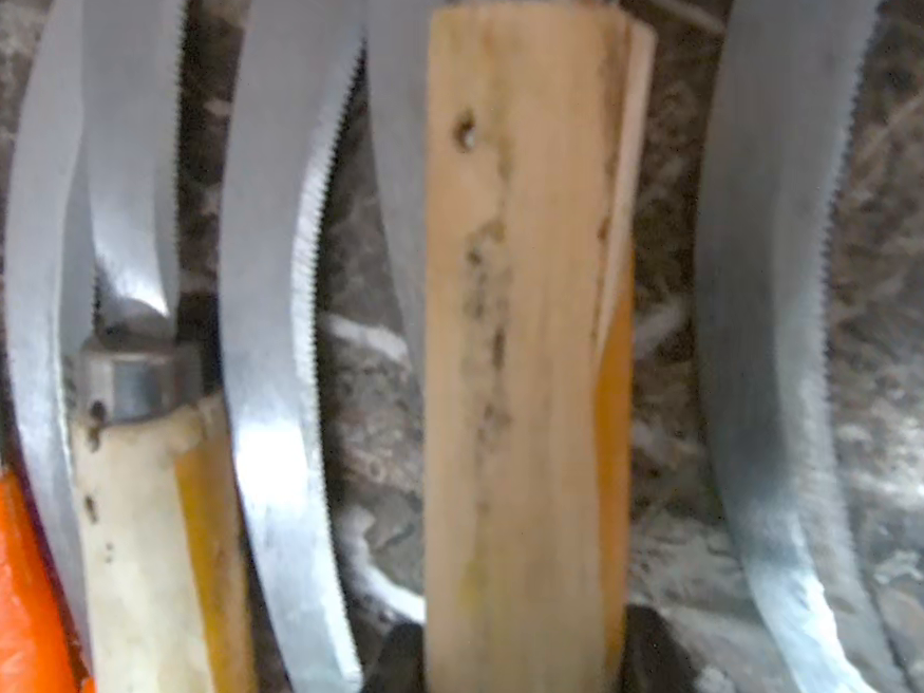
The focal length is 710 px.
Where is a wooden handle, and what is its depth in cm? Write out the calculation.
Pixel: (158, 503)
Endpoints: (91, 653), (252, 635)
Size in the image = √((252 − 91)² + (653 − 635)²) = 162 px
True size ≈ 2.3 cm
Depth = focal length × true size ÷ size in the image = 710 × 2.3 ÷ 162 = 10.1 cm
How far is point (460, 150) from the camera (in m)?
0.067
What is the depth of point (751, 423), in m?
0.093
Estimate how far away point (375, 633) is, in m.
0.121
